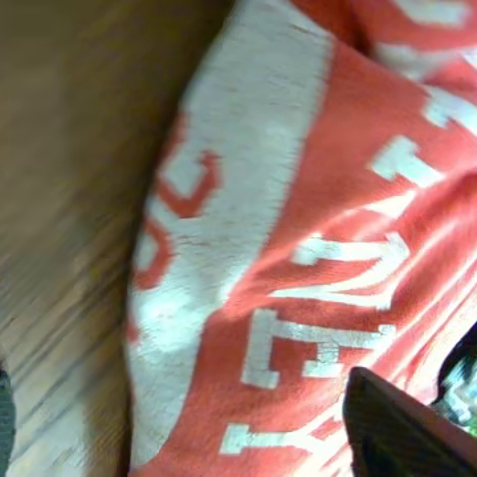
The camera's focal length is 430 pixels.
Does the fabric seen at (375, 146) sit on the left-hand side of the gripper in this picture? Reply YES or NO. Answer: NO.
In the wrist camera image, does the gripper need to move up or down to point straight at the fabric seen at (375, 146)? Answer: Up, as the camera sees it.
